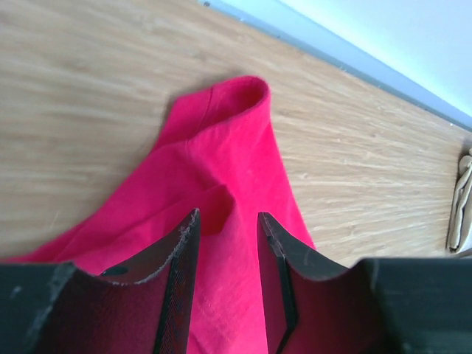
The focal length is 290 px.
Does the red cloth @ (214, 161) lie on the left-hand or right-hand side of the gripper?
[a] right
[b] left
[b] left
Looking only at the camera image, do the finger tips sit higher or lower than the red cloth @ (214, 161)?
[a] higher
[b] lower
[b] lower
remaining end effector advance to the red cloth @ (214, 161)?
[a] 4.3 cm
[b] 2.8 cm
[a] 4.3 cm
